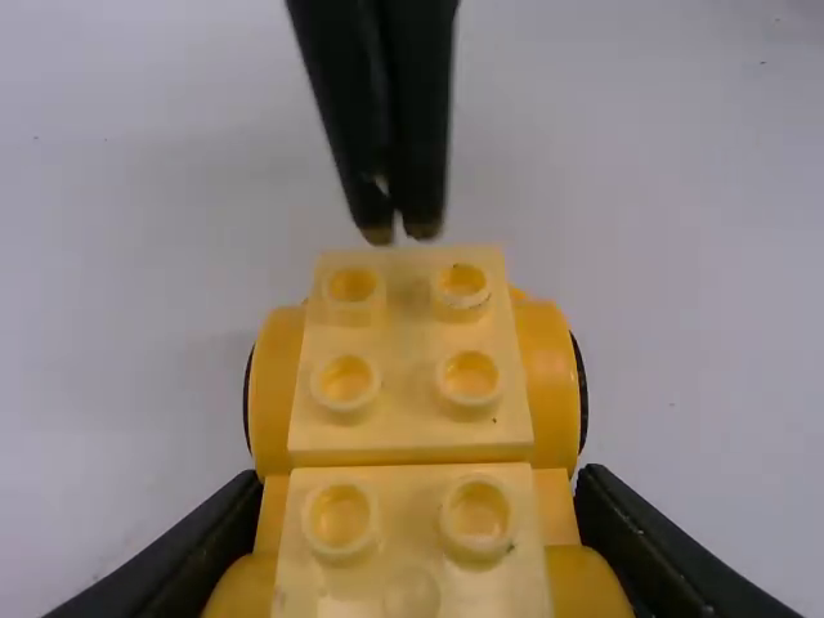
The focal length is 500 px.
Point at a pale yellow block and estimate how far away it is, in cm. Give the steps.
Location: (421, 308)
Endpoints: (301, 358), (519, 353)
Size in the image = sqrt((519 - 301)^2 + (358 - 353)^2) = 218 px
Actual size ≈ 3.1 cm
Depth = focal length * actual size / size in the image = 500 * 3.1 / 218 = 7.1 cm
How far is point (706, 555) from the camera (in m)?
0.060
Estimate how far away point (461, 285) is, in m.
0.074
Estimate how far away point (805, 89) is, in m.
0.191
